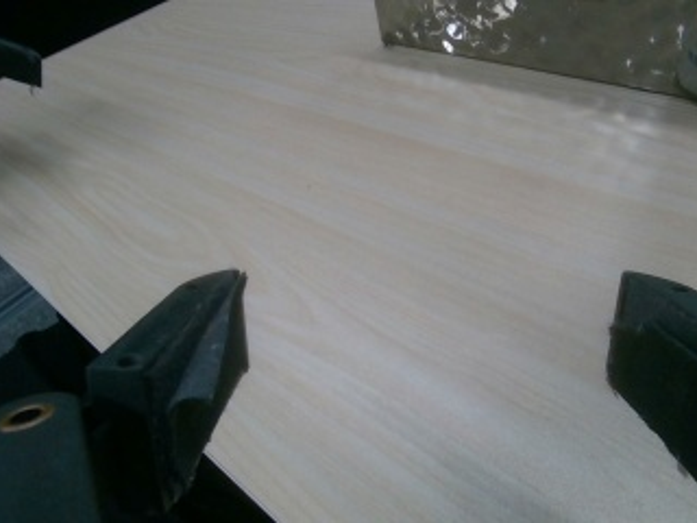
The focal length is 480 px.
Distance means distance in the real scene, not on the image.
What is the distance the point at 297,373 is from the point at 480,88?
0.22 meters

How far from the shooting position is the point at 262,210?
0.26 meters

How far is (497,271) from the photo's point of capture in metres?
0.20

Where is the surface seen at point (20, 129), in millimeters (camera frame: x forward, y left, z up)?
(410, 270, 109)

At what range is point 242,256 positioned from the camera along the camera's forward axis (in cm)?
24.0

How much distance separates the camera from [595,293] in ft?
0.58

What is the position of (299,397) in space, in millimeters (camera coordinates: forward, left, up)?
(178, 18, -51)

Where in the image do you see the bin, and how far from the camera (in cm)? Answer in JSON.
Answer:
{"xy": [576, 38], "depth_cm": 26.0}

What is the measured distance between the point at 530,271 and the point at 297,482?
0.394ft

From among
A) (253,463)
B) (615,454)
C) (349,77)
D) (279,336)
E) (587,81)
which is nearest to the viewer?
(615,454)

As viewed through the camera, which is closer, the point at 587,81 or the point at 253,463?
the point at 253,463

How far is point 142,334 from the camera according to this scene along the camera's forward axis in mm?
73

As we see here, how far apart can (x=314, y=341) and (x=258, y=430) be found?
1.58 inches

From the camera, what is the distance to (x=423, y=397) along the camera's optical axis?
16.6 centimetres

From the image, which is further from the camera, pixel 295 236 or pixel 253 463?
pixel 295 236

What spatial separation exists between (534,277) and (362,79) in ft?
0.70

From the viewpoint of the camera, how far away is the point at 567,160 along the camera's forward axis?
234 millimetres

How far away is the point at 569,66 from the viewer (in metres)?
0.27
